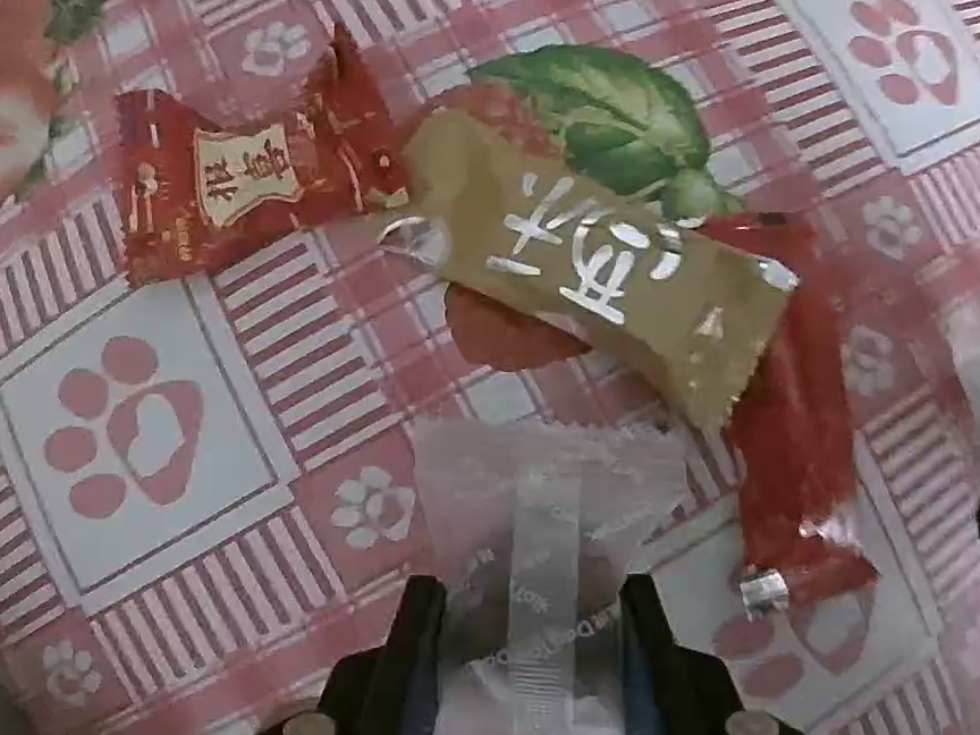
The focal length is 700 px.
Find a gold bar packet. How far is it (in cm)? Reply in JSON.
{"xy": [685, 307], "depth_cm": 13.8}
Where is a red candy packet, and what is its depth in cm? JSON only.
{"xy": [212, 194], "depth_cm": 13.3}
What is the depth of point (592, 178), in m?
0.162
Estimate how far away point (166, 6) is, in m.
0.156
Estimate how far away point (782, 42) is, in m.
0.170
